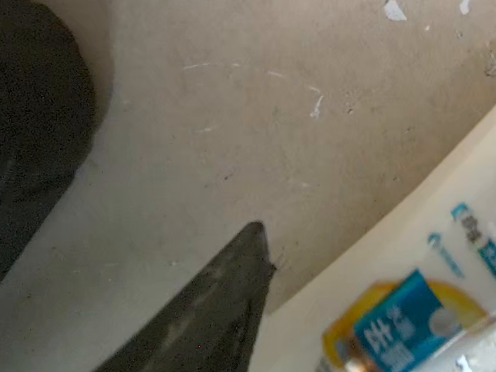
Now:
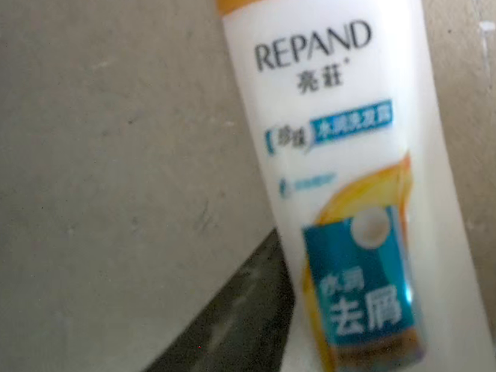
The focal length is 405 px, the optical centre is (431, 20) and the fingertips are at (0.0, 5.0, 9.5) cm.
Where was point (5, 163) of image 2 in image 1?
[126, 204]
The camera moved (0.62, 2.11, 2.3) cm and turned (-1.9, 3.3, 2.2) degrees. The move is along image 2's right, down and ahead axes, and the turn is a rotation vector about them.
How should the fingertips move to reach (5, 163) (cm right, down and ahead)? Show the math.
Same point in image 1: (126, 204)
Lens distortion: small
Without the rotation = (126, 204) rotated by (1.9, -3.3, -2.2) degrees = (100, 208)
Shift in x = 100 − 5 = 95 px
Pixels from centre = 100 − 431 = -331 px
Depth = (focal length × move right − pixels from centre × move ahead) / shift = (405 × 0.62 − (-331) × 2.3) / 95 = (251.1 − (-761.3)) / 95 = 1012.4 / 95 = 10.7 cm
Right of the camera ≈ -11.3 cm
Down from the camera ≈ 3.5 cm
From the fingertips = (right, down, depth) − fingertips = (-11.3, 3.5, 10.7) − (0.0, 5.0, 9.5) = (-11.3, -1.5, 1.2) cm
Between the fingers? no
